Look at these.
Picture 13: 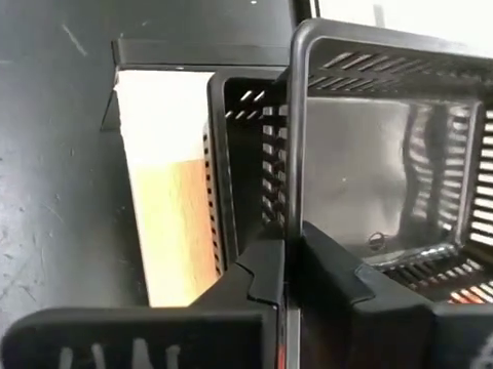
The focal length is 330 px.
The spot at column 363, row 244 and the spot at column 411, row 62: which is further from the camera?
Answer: spot at column 363, row 244
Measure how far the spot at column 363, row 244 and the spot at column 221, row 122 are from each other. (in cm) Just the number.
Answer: 11.9
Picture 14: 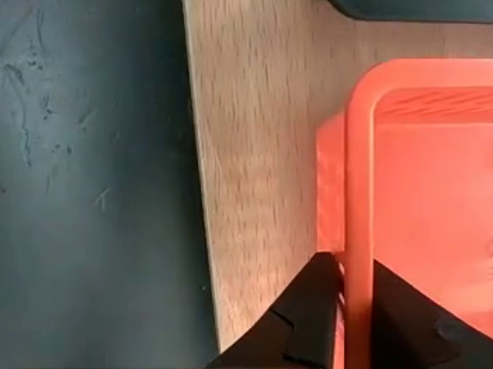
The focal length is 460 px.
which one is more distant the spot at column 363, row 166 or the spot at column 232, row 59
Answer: spot at column 232, row 59
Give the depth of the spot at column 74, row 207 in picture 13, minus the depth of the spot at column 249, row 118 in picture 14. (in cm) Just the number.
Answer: 16.7
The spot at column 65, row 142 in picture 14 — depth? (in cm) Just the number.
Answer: 25.8
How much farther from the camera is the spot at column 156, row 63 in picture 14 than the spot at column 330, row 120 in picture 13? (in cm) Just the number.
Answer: 8.2
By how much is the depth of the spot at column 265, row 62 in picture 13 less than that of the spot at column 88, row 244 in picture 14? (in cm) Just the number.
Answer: 9.4
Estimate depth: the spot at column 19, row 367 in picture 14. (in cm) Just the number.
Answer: 27.0
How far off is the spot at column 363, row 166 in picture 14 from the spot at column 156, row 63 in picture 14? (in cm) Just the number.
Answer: 20.7
